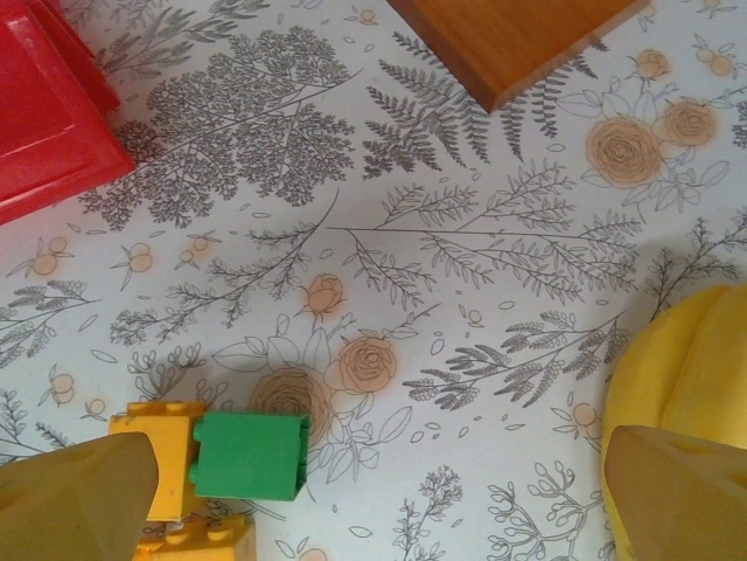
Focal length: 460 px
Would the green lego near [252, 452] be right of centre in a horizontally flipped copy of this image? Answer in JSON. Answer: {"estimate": "yes"}
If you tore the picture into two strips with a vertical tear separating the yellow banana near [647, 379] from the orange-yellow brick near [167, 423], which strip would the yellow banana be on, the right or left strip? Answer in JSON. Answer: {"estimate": "right"}
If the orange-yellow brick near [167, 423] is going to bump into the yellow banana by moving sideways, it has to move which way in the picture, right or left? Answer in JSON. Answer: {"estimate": "right"}
